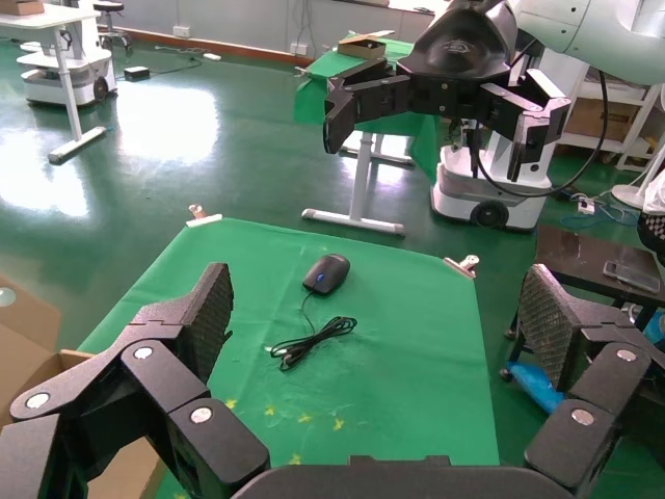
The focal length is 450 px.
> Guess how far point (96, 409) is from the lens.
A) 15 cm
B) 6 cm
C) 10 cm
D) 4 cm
C
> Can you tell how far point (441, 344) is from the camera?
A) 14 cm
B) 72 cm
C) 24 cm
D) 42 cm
B
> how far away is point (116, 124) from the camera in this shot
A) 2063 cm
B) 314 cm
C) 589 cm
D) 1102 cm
B
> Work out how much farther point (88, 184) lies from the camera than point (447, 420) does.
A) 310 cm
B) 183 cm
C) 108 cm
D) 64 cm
B
